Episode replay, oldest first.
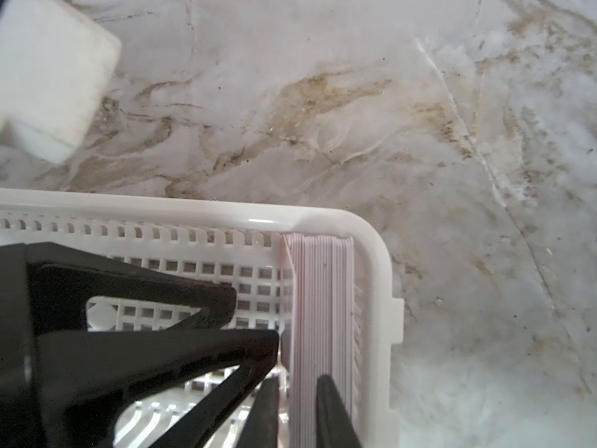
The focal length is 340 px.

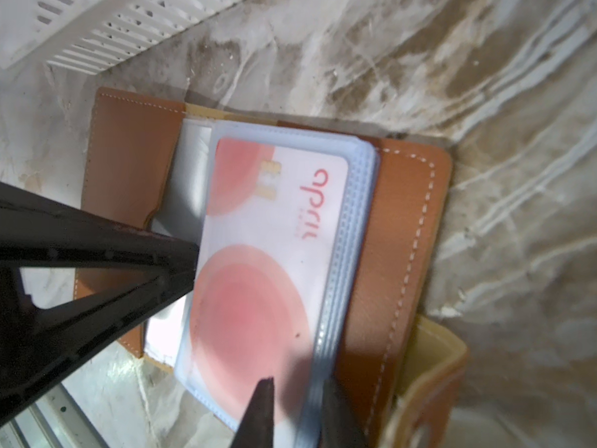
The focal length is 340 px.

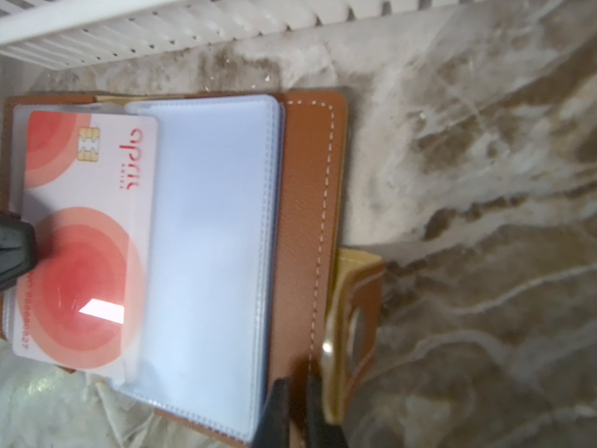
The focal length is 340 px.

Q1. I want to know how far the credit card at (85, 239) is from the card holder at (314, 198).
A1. 8.4 centimetres

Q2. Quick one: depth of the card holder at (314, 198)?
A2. 9.2 centimetres

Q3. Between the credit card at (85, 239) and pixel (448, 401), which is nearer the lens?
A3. pixel (448, 401)

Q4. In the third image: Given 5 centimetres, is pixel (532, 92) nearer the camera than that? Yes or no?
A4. no

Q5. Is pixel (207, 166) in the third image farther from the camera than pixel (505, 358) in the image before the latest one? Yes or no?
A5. yes

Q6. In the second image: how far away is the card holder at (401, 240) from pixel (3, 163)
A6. 33.6 centimetres

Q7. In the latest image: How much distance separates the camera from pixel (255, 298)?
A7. 9.7 centimetres

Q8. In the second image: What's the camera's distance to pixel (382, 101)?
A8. 9.7 centimetres

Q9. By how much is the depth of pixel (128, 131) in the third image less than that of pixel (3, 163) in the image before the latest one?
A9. 16.6 centimetres

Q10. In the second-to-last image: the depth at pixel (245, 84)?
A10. 12.7 centimetres

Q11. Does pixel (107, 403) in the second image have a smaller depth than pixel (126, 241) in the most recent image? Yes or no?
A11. no

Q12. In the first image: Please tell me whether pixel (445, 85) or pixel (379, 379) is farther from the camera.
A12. pixel (445, 85)

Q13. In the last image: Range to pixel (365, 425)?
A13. 9.6 centimetres

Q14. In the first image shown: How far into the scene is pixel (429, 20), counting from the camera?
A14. 16.6 centimetres

